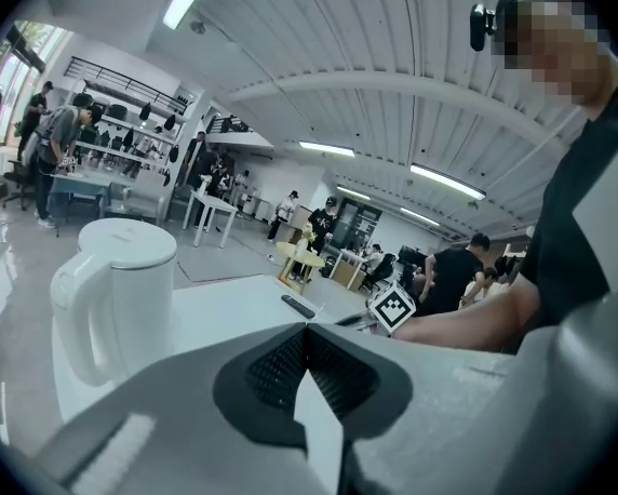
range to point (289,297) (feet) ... 2
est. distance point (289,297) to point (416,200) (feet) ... 16
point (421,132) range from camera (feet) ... 6
